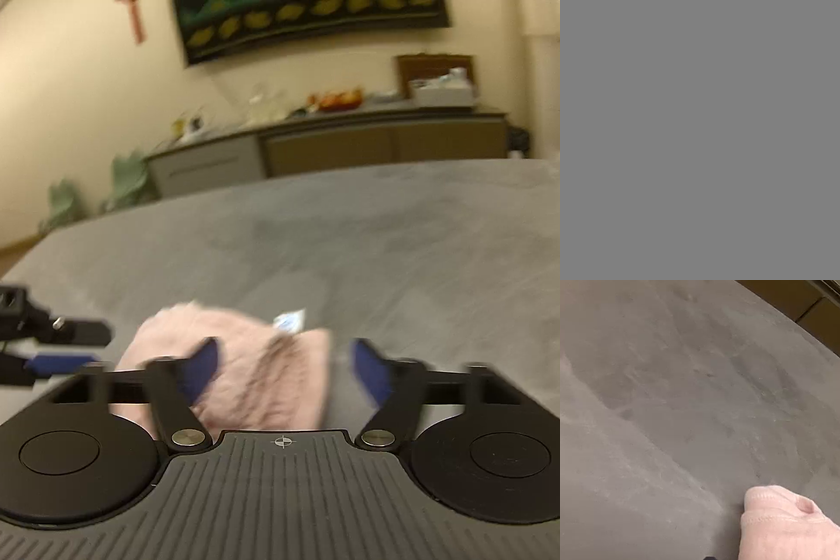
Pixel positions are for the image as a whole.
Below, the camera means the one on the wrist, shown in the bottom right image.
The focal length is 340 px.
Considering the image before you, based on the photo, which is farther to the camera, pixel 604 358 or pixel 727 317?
pixel 727 317

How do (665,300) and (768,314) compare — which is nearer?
(665,300)

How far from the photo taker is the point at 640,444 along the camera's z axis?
8.22 inches

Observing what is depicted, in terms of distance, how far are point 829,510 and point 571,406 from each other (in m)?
0.220

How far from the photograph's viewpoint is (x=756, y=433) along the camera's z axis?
0.279m

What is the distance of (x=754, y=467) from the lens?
0.251 m

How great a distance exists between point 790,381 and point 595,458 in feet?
0.835

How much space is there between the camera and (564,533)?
0.150 m

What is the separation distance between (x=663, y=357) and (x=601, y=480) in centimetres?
12.9

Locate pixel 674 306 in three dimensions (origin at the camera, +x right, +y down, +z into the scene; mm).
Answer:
(-30, -117, 338)

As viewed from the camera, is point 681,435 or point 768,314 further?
point 768,314

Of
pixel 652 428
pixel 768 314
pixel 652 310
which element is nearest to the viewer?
pixel 652 428

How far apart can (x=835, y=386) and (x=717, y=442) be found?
0.272 meters

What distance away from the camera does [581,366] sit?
22.3cm

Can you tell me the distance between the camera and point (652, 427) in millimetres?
223

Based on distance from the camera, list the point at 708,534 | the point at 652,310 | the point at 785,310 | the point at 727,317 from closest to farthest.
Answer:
the point at 708,534
the point at 652,310
the point at 727,317
the point at 785,310

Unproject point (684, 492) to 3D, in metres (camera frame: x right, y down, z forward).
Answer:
(-0.010, 0.043, 0.203)

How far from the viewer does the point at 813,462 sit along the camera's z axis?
29.8 centimetres

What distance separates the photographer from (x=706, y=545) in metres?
0.186

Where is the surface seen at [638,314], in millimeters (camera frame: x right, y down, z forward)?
(-59, -96, 295)

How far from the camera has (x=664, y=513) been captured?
7.36 inches

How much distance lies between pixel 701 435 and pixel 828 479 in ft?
0.450

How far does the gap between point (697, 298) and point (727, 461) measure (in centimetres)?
21.9
